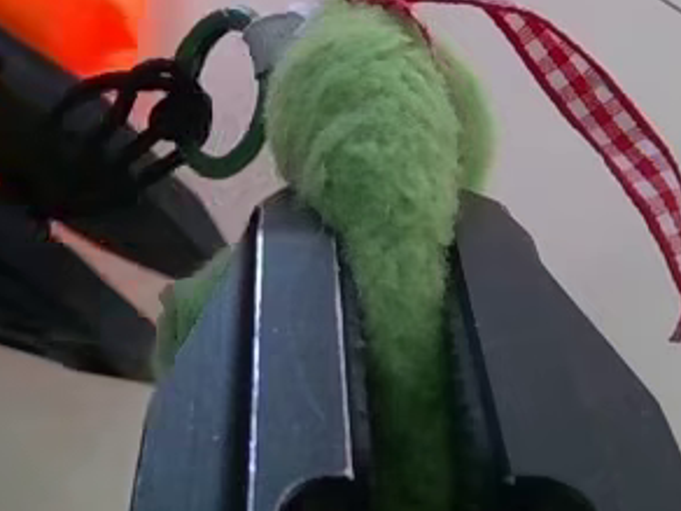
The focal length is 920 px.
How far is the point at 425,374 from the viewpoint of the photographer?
0.229ft

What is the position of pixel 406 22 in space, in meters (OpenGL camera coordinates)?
(0.006, 0.023, -0.088)

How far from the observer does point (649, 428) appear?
0.07 m

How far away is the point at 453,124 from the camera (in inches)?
3.26

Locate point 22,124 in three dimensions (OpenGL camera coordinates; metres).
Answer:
(-0.053, 0.022, -0.148)

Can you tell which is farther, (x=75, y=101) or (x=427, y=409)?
(x=75, y=101)

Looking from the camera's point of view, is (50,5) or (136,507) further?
(50,5)

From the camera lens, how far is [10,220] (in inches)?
5.40

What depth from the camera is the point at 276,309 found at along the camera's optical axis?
68mm

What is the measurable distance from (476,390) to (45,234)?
9.9cm

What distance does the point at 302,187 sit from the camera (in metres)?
0.08

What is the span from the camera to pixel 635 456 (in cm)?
6.3

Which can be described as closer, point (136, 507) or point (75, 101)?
point (136, 507)

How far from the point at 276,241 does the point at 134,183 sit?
8.0 cm

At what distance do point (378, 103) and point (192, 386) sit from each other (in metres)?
0.03

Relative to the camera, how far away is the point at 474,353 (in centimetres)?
6.7

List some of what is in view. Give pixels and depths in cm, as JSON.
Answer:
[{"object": "fuzzy green pompom", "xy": [369, 157], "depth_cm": 7.5}]
